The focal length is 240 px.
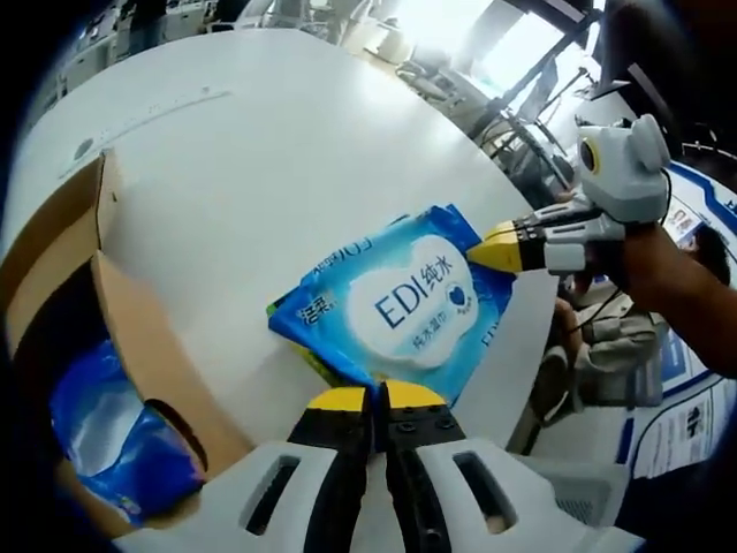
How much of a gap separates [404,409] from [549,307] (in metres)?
0.362

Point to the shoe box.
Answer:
(127, 346)

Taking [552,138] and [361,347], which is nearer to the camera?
[361,347]

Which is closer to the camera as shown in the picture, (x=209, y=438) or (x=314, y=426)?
(x=314, y=426)

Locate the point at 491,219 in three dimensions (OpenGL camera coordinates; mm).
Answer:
(172, 84, -336)

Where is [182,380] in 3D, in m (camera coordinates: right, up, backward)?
(-0.124, -0.068, -0.106)

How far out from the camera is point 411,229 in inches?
6.79

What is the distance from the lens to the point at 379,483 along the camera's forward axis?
12.7 centimetres

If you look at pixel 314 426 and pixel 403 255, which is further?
pixel 403 255

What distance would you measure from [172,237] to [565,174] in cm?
79.9

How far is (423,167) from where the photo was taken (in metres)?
0.314

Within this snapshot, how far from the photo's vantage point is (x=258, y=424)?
4.64 inches

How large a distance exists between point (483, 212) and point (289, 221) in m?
0.277

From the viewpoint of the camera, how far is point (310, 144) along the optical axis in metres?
0.241

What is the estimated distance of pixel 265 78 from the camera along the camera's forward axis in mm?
273

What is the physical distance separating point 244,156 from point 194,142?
0.233ft

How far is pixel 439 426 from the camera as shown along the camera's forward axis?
6.8cm

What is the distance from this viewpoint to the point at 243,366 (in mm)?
130
